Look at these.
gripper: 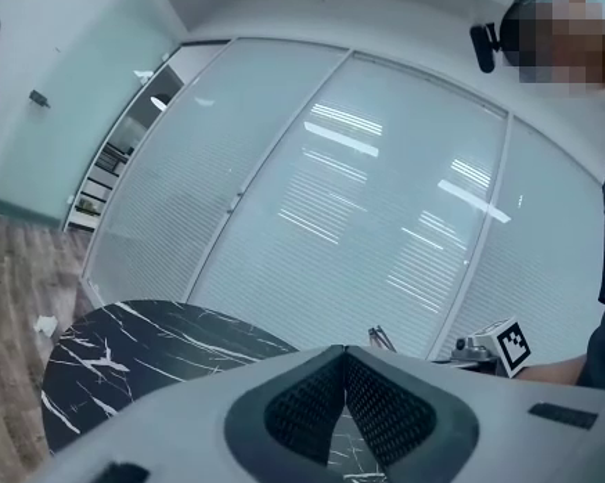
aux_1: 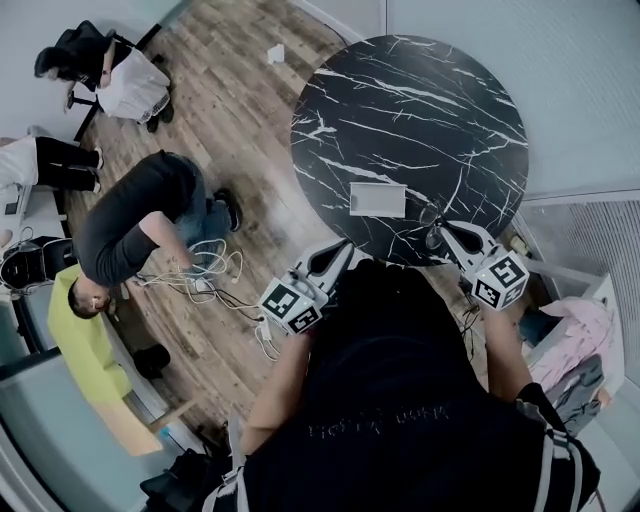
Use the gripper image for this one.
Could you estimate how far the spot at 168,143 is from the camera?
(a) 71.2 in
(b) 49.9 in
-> (b)
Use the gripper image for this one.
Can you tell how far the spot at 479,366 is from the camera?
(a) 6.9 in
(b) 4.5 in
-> (a)
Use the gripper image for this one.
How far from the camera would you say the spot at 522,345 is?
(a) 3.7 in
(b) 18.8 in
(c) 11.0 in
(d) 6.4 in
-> (d)
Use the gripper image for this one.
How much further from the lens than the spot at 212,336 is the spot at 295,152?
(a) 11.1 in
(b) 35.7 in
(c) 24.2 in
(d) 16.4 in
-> (d)
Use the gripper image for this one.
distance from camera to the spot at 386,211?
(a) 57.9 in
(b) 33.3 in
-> (b)
